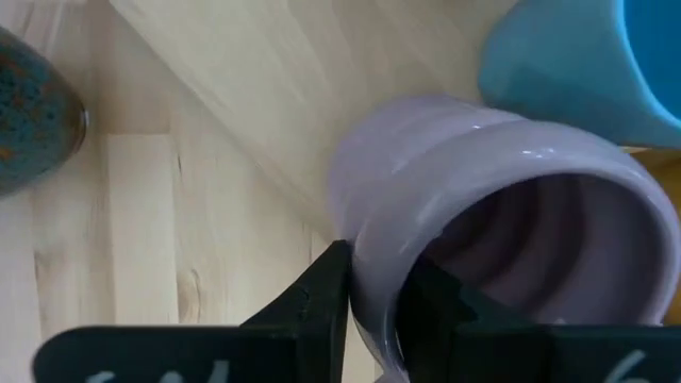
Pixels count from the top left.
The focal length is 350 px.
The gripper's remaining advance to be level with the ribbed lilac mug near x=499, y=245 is 25 mm.
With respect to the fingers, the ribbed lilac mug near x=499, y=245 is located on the right.
